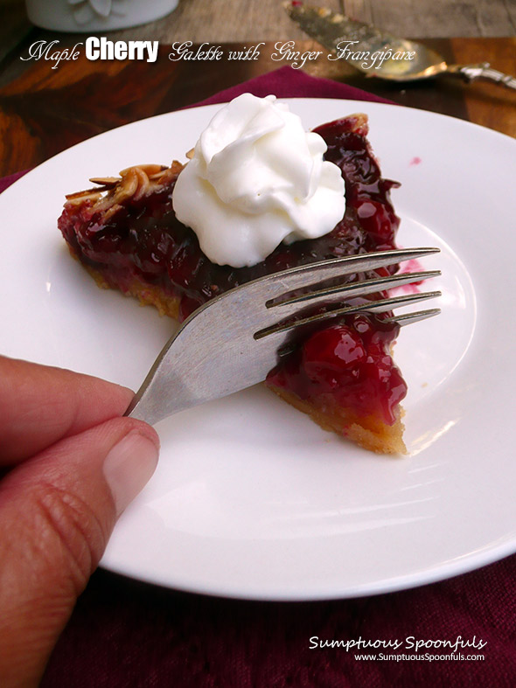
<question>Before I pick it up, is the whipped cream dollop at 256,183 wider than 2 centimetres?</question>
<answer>Yes.</answer>
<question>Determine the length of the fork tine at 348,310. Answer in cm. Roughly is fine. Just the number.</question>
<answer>4</answer>
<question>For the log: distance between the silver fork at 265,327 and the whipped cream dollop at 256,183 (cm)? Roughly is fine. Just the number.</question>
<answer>4</answer>
